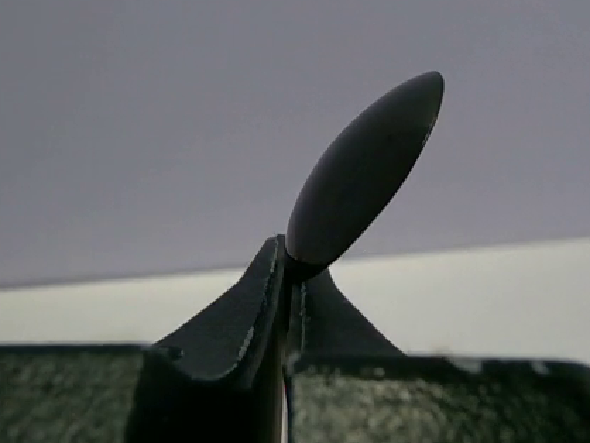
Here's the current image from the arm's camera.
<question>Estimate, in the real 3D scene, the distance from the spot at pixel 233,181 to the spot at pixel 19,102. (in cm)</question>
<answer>20.2 centimetres.</answer>
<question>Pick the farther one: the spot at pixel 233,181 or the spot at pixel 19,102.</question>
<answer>The spot at pixel 233,181.</answer>
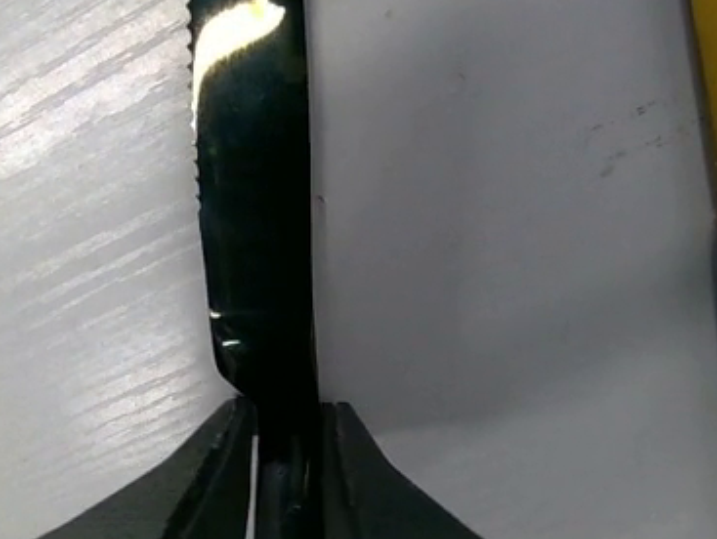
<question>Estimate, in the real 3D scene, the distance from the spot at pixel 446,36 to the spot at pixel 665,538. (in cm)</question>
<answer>11.2 centimetres.</answer>
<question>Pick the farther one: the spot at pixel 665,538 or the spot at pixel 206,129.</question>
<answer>The spot at pixel 665,538.</answer>
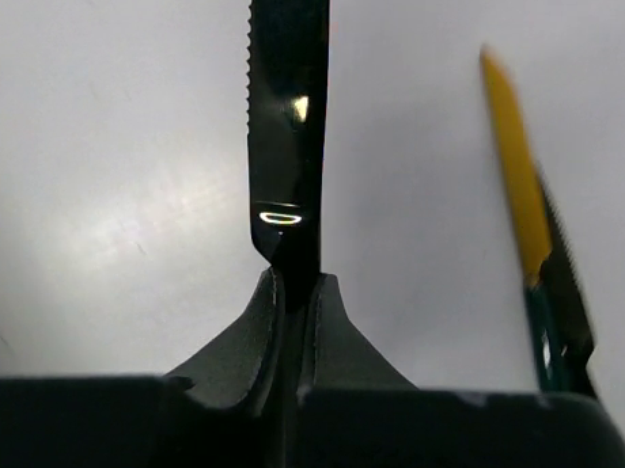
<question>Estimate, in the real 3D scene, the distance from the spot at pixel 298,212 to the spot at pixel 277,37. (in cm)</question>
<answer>3.8 centimetres.</answer>
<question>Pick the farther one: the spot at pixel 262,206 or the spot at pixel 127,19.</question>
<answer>The spot at pixel 127,19.</answer>
